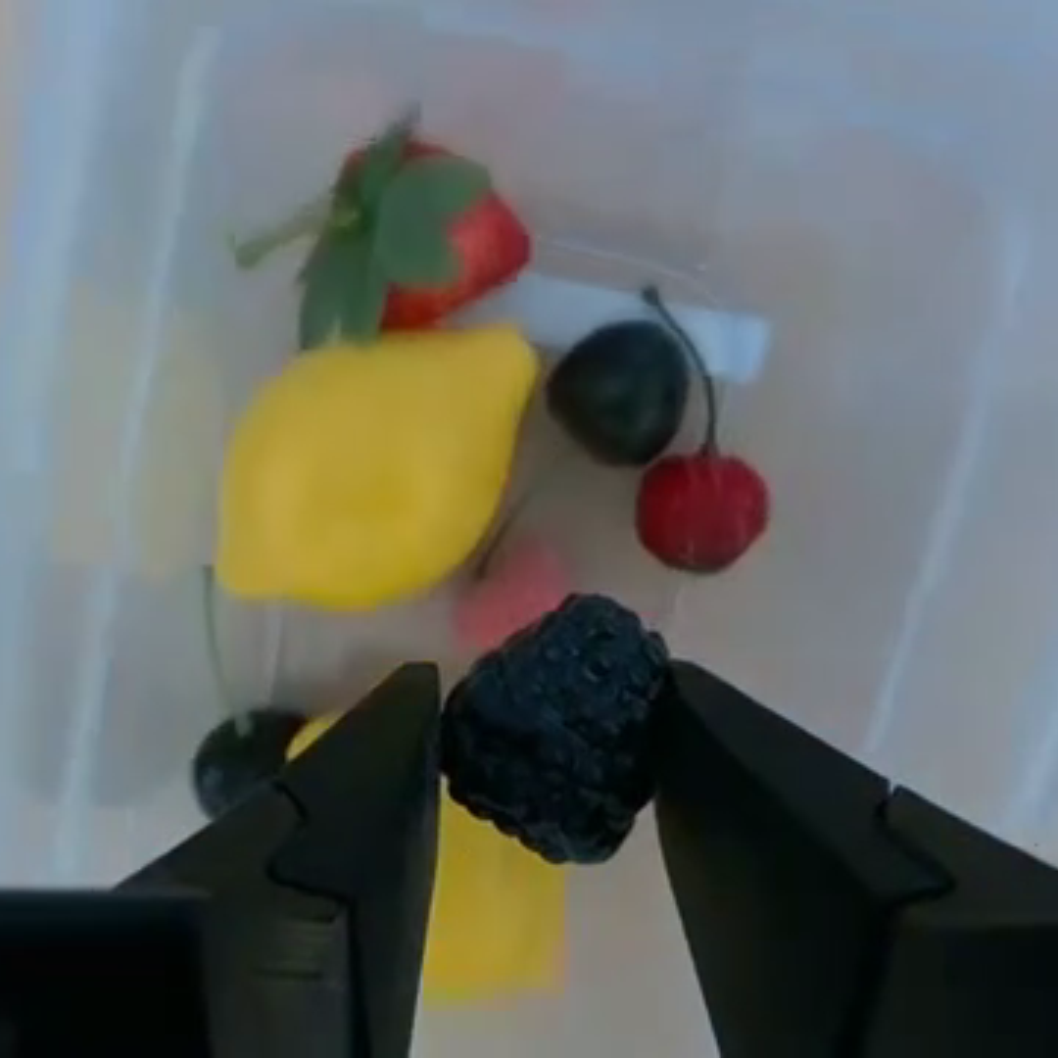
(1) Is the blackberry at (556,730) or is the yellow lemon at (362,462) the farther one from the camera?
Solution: the yellow lemon
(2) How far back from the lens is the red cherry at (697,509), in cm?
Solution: roughly 16.1 centimetres
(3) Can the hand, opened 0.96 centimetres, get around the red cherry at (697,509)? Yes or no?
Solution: no
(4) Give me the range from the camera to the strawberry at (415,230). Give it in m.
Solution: roughly 0.144 metres
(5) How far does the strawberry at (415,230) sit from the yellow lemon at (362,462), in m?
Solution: roughly 0.037 metres
